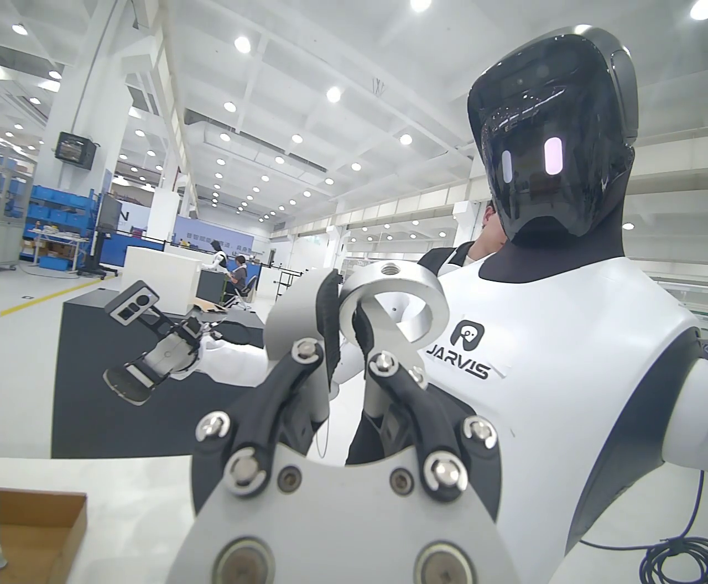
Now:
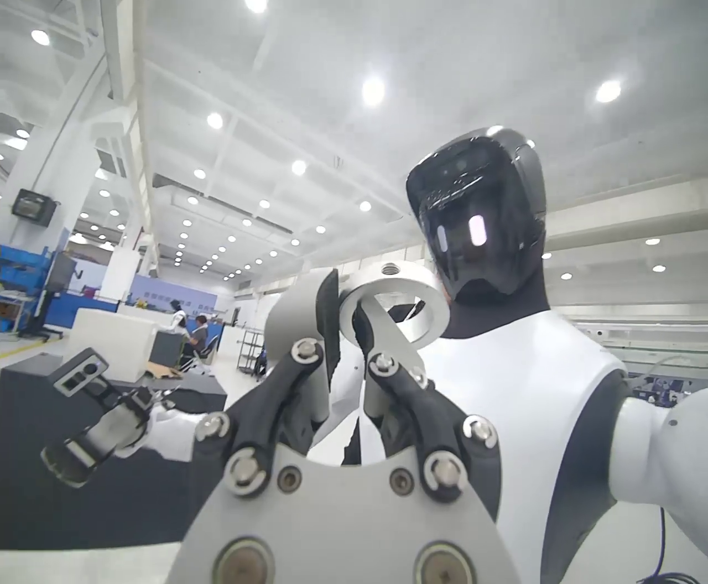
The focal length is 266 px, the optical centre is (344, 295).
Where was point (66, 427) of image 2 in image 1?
[125, 352]
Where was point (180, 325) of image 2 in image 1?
[221, 265]
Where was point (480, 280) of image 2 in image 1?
[547, 217]
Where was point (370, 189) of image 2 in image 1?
[413, 118]
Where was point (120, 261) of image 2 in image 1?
[161, 202]
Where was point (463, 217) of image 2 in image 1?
[536, 140]
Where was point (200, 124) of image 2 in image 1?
[228, 49]
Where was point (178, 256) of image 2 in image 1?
[215, 197]
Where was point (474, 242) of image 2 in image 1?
[548, 170]
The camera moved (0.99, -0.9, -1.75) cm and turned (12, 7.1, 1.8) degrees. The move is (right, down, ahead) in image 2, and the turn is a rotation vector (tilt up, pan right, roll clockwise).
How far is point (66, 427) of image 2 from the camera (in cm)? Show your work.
Same point in image 1: (125, 352)
Lens distortion: too large to triangulate
Depth ≈ 79.5 cm
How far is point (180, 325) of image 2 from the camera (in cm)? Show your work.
Same point in image 1: (221, 265)
Lens distortion: small
Corrected for the turn = (221, 265) rotated by (-12, -7.1, -1.8) degrees = (178, 326)
Disparity in x = 178 − 180 = -2 px, too small to triangulate
Depth ≈ 408.4 cm
